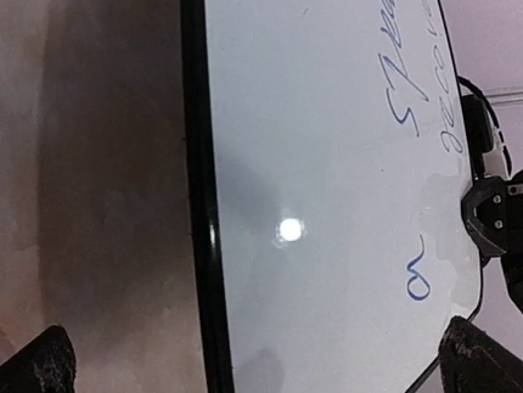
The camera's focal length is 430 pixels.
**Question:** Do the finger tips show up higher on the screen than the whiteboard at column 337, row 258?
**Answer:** no

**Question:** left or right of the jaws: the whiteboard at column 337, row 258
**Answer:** right

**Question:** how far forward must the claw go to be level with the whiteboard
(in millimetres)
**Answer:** 50 millimetres

